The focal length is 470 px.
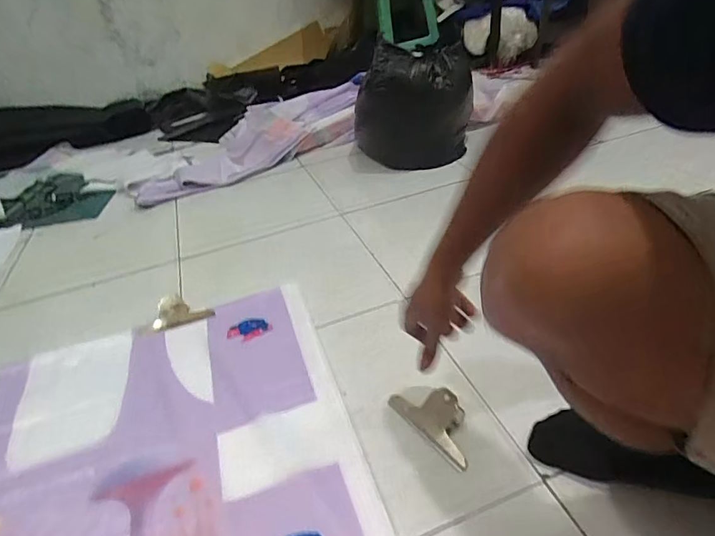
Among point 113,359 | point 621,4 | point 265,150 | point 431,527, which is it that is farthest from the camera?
point 621,4

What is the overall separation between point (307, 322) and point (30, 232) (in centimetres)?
94.8

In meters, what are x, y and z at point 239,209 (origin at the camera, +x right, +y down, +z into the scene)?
(-0.290, -0.143, 1.178)

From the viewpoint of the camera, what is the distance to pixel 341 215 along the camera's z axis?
120.3 cm

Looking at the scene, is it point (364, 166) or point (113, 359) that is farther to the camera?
point (364, 166)

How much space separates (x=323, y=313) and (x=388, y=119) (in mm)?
775

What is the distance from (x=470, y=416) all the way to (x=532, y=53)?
7.135ft

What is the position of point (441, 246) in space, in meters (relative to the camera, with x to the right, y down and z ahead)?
(0.093, -0.023, 0.522)

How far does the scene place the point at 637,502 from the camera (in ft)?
1.658

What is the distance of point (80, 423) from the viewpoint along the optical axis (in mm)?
726

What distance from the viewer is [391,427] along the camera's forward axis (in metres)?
0.647

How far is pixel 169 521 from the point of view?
556 millimetres

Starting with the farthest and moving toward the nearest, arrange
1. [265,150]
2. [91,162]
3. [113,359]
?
[91,162] → [265,150] → [113,359]

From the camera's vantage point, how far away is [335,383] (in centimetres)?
71.6

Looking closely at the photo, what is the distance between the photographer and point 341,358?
0.758 m

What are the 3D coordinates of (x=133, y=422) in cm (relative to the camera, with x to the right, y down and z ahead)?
(-32.7, 22.7, 69.6)

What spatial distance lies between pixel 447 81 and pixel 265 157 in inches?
24.16

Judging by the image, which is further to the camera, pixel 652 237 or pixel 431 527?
pixel 431 527

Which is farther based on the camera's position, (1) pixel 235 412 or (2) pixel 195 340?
(2) pixel 195 340

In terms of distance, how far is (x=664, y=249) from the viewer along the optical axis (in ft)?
0.844

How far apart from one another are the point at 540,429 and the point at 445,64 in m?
1.010

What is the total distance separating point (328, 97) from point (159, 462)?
136.2 cm

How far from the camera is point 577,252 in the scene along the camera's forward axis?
0.890 feet
